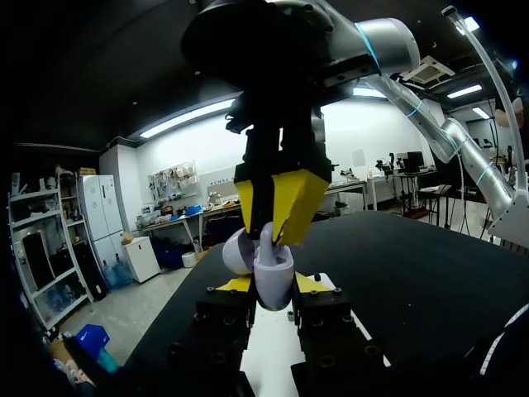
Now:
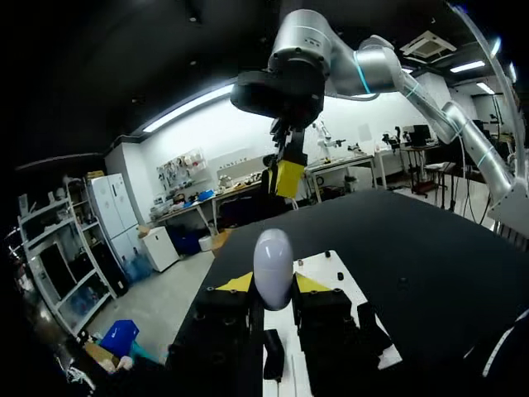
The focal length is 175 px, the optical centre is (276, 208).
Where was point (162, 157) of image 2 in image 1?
[155, 166]
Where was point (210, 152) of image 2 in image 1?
[202, 167]
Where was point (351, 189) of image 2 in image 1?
[341, 214]
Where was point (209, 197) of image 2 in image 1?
[197, 212]
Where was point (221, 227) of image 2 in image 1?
[206, 244]
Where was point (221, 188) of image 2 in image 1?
[209, 204]
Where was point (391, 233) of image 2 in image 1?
[391, 254]
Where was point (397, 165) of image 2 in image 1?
[389, 192]
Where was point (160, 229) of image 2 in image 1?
[144, 239]
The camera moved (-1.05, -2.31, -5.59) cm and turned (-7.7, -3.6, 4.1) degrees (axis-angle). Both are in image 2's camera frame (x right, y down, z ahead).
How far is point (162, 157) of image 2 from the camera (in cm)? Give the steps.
Same point in image 1: (155, 166)
Lens distortion: too large to triangulate
Depth by eye ≈ 299.8 cm
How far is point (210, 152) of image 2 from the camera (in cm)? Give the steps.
Same point in image 1: (202, 167)
Lens distortion: too large to triangulate
Depth by eye ≈ 301.4 cm
